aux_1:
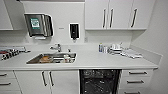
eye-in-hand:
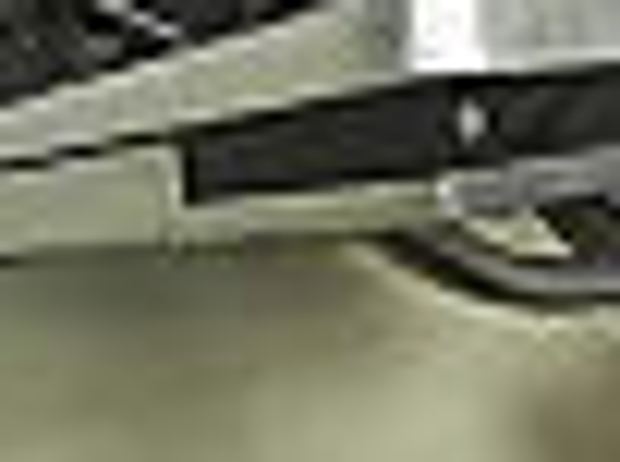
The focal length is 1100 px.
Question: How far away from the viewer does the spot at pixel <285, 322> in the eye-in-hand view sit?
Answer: 1.322 meters, roughly.

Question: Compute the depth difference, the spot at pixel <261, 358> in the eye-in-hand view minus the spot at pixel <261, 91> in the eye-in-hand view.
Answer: 0.811 meters.

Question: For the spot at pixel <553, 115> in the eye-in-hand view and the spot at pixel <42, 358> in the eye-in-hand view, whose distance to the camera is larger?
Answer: I'd go with the spot at pixel <42, 358> in the eye-in-hand view.

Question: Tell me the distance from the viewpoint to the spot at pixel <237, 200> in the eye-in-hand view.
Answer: 0.473 meters from the camera.

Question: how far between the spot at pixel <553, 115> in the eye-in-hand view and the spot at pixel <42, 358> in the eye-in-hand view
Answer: The distance is about 0.801 meters.

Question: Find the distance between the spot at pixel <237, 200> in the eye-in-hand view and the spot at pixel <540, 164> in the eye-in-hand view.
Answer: Around 0.127 meters, point to point.

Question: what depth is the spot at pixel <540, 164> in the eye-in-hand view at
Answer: 0.437 meters.

